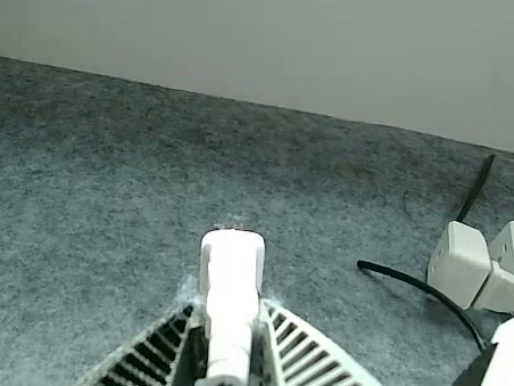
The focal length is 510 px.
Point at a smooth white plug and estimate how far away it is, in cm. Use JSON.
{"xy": [233, 253], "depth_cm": 13.2}
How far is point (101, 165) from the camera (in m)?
0.293
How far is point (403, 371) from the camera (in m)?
0.232
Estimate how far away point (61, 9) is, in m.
0.333
